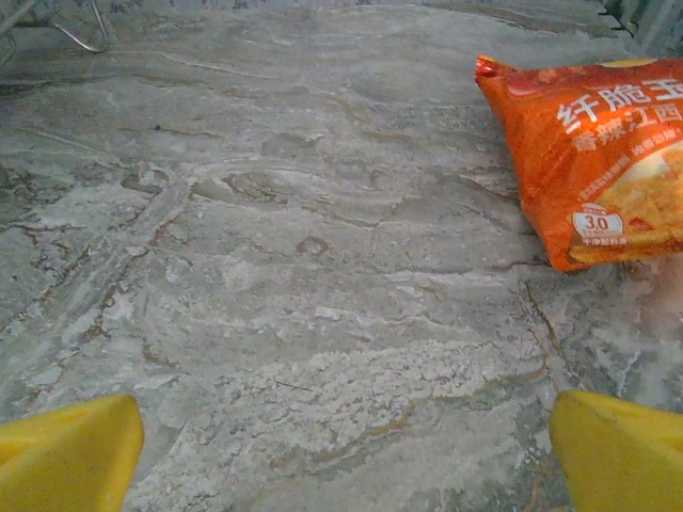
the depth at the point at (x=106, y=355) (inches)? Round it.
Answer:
6 in
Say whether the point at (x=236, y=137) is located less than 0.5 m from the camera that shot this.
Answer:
yes
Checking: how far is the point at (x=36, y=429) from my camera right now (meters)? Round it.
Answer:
0.07 m
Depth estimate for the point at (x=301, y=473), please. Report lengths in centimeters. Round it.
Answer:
14 cm
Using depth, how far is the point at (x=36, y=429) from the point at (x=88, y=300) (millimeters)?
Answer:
119 mm
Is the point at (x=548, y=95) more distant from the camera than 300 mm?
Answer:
no
